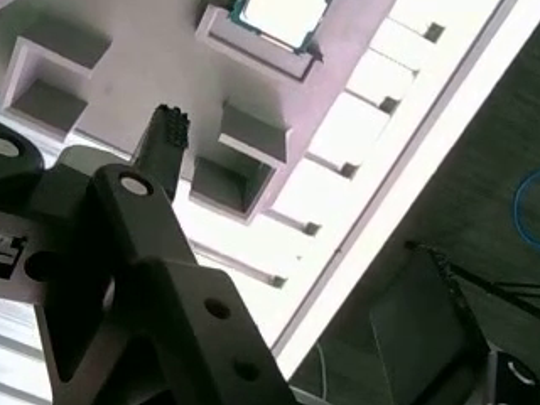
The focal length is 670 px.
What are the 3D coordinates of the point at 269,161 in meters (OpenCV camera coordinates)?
(0.000, -0.018, 0.303)

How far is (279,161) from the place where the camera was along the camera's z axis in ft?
0.99

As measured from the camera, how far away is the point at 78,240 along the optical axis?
0.346 ft

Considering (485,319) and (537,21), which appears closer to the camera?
(537,21)

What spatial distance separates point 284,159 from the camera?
30.6 centimetres

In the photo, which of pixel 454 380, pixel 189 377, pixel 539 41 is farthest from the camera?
pixel 539 41

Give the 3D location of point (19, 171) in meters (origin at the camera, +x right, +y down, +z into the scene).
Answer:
(-0.038, -0.005, 0.101)

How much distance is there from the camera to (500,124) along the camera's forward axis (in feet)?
4.08

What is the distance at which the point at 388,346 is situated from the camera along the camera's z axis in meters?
0.15

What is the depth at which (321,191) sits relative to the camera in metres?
0.36

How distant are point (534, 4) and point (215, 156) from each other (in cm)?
16.6

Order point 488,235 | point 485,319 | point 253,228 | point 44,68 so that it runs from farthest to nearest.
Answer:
1. point 485,319
2. point 488,235
3. point 253,228
4. point 44,68

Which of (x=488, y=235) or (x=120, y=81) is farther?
(x=488, y=235)

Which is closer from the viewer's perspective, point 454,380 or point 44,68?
point 454,380

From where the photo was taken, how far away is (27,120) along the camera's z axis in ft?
0.97

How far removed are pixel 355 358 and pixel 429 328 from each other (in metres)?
1.42

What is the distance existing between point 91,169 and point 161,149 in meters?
0.02

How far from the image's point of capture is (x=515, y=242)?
53.52 inches

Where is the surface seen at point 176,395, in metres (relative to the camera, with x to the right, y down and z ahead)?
(-0.011, 0.023, 0.077)

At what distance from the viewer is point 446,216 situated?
1.33m

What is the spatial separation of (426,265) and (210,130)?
20.2cm

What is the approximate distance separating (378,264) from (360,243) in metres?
1.03

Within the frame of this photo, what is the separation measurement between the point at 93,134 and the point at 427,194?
1049 millimetres
